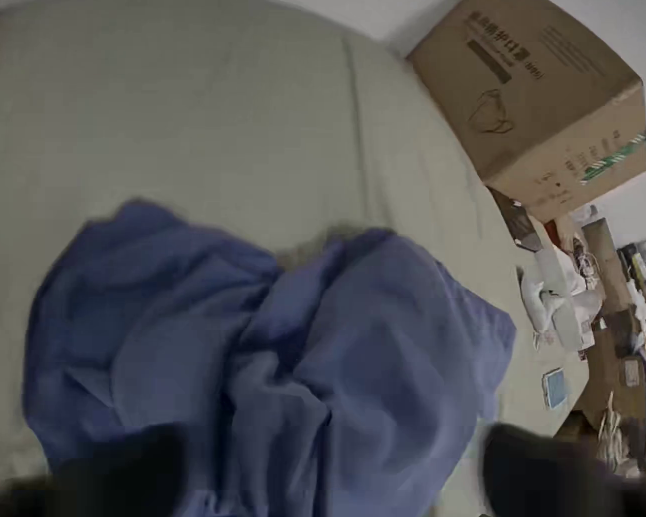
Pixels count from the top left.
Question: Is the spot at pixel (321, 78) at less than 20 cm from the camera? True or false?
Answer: false

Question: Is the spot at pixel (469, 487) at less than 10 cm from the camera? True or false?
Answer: false

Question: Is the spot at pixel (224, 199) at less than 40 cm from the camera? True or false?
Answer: true

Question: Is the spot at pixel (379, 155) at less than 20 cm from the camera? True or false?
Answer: false

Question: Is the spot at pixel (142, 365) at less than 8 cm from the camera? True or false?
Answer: false

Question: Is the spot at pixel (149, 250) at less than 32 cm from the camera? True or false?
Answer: true

